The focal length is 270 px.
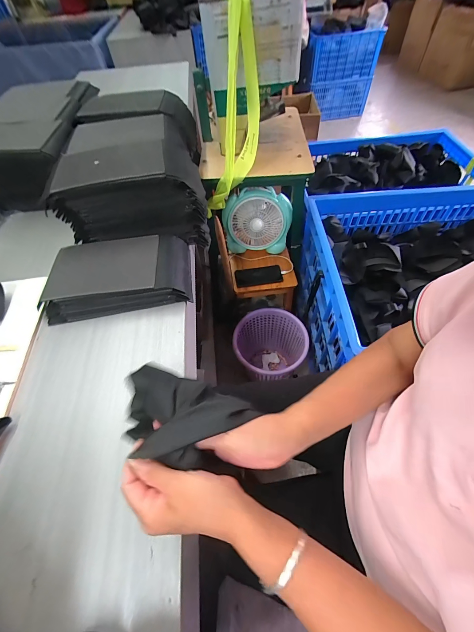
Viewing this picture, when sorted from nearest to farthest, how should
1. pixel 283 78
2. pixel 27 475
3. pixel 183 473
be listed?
pixel 183 473 → pixel 27 475 → pixel 283 78

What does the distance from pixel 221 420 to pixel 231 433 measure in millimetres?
17

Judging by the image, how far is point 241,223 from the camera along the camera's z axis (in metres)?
0.966

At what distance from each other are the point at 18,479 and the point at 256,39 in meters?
1.020

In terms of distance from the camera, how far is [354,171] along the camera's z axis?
1.255 metres

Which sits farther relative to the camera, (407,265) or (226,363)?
(226,363)

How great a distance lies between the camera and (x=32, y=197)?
768 millimetres

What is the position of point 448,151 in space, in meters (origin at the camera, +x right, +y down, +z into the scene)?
(1.015, -0.787, 1.314)

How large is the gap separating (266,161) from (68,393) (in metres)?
0.785

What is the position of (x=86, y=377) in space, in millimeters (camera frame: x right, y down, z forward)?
(-269, 110, 491)

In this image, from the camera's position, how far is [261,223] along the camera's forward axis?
93.6 cm

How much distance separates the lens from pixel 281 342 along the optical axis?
3.789ft

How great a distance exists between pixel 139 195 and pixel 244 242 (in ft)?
1.703

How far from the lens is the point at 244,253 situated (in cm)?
102.6

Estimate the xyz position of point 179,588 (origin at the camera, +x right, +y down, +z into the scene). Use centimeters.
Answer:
(-6.8, 32.0, 32.2)

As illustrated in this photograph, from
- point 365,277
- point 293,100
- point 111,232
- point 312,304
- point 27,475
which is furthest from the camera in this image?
point 293,100

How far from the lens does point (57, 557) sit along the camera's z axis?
1.150 feet

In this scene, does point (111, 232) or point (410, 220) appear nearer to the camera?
point (111, 232)

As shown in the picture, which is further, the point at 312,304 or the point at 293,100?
the point at 293,100

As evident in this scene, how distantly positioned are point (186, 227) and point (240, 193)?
1.189 feet

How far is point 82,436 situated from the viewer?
44.0 cm

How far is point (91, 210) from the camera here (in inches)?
21.65

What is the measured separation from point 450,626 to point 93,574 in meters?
0.373
